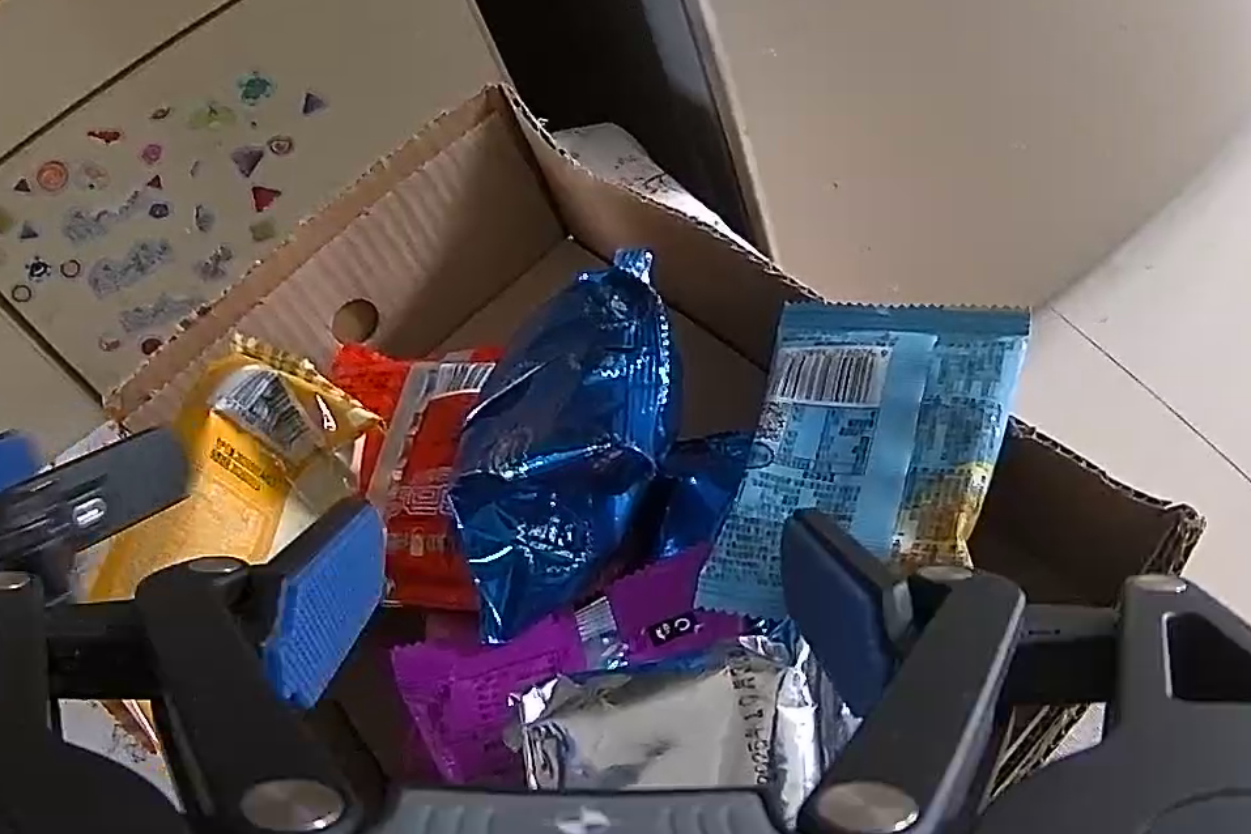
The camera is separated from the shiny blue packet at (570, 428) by 0.221 metres.
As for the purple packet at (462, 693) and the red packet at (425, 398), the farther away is the red packet.
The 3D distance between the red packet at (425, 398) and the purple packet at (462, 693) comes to 0.101 metres.
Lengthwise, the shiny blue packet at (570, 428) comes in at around 0.101 metres.
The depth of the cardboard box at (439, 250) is 0.377 metres.
